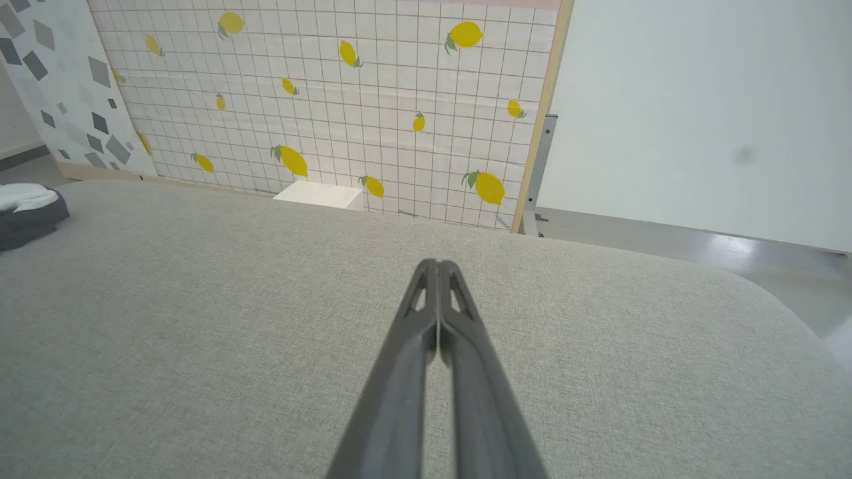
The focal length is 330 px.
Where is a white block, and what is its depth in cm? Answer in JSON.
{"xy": [315, 193], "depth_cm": 97.7}
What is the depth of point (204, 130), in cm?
100.7
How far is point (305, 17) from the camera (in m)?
0.775
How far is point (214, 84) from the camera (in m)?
0.915
